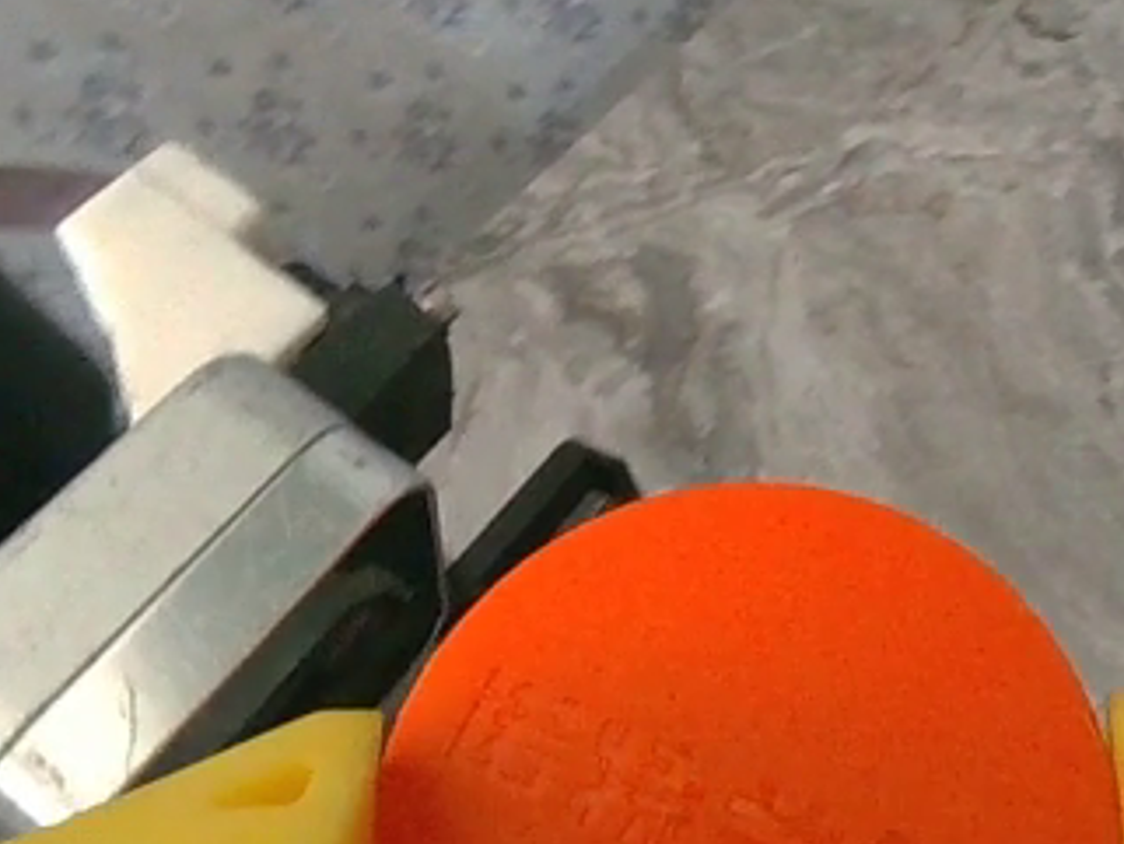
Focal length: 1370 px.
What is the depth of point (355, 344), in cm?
13.5
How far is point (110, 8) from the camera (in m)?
0.680
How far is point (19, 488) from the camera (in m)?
0.189
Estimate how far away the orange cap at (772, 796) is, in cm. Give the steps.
Real size: about 4.3 cm
Edges: (379, 796), (1115, 796)
Size in the image = 1115 - 379 = 736 px
Distance from the camera = focal length * real size / size in the image = 1370 * 4.3 / 736 = 8.0 cm
